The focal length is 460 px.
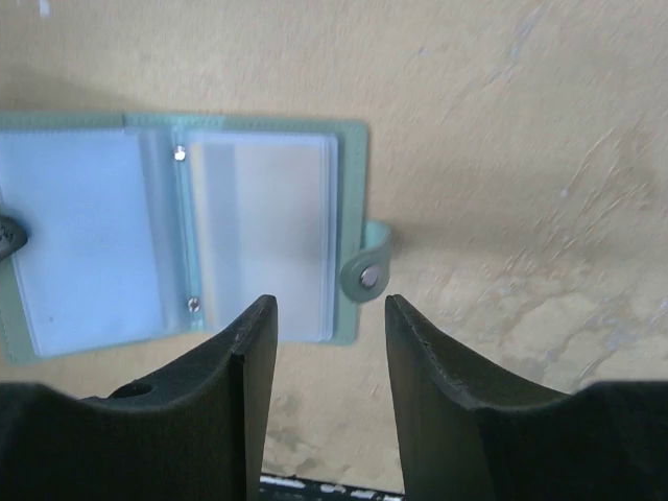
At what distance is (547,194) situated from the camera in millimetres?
184

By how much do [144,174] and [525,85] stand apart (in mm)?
154

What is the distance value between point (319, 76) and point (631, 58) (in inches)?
4.54

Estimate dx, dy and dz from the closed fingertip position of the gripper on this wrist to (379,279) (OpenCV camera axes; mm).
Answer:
(20, -6, 42)

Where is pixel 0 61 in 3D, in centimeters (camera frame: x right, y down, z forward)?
(-14.1, -8.0, 19.1)

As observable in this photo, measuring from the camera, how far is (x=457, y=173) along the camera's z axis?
0.186 meters

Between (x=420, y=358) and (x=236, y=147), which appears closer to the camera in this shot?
(x=420, y=358)

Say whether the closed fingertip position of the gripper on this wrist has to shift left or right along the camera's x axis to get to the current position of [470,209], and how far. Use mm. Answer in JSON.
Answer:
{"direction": "right", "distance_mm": 58}

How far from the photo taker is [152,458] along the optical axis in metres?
0.053

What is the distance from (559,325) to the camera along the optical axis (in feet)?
0.668

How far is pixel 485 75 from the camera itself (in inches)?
6.77

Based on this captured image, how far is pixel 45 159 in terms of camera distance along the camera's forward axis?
171mm

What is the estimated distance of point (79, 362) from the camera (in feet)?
0.797

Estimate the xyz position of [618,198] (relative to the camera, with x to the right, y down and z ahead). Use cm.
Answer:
(11.5, -2.1, 18.2)

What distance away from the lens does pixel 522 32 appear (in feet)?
0.543

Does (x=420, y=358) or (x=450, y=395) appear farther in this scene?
(x=420, y=358)

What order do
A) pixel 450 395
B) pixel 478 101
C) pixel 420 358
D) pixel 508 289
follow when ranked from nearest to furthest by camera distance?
pixel 450 395 → pixel 420 358 → pixel 478 101 → pixel 508 289

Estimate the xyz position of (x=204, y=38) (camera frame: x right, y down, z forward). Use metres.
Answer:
(-0.051, -0.084, 0.179)

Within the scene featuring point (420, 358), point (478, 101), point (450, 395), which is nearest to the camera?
point (450, 395)

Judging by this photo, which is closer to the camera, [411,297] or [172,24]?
[172,24]

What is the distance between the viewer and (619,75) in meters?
0.167

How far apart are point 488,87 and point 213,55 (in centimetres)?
10.8

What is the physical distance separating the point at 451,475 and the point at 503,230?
14.2 centimetres

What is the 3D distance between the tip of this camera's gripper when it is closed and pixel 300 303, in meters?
0.056

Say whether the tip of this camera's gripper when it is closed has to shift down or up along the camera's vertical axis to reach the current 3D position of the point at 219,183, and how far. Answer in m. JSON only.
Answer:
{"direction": "up", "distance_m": 0.045}

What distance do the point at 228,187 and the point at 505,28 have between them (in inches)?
4.80

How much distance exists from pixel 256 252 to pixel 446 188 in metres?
0.085
